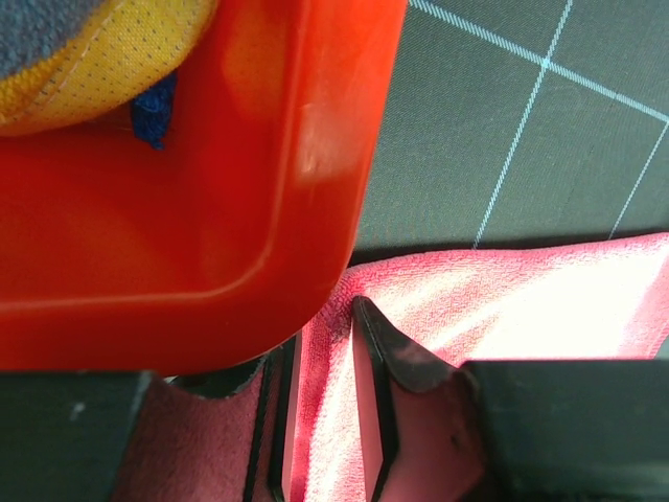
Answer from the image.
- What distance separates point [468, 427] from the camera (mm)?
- about 36mm
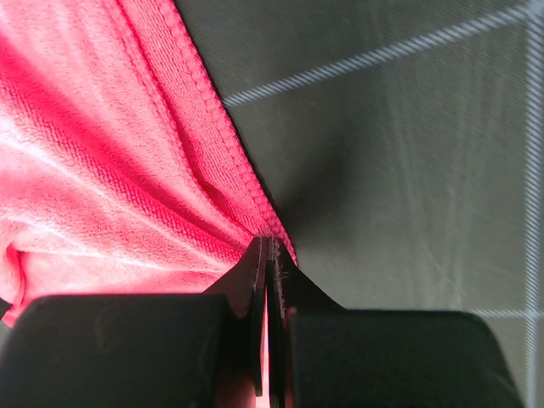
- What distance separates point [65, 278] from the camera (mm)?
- about 214mm
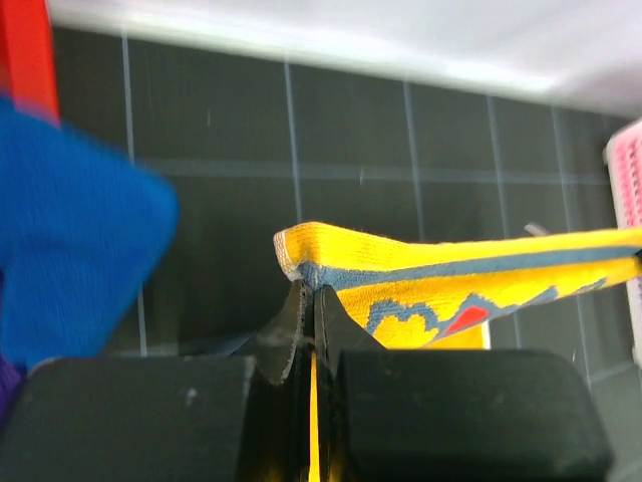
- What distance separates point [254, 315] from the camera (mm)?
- about 254mm
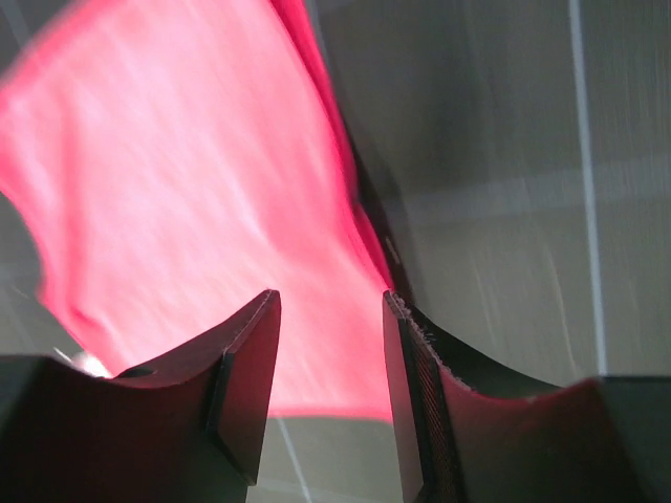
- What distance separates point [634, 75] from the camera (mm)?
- about 152mm
